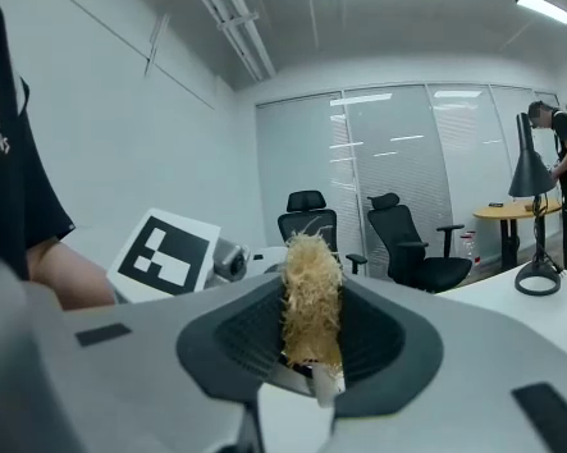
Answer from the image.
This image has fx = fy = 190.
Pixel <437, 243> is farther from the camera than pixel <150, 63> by 0.87 meters.
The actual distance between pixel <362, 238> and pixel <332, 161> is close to 0.95 meters.
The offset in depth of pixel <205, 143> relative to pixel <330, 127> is -0.28 meters.
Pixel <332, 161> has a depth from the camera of 2.05 meters.
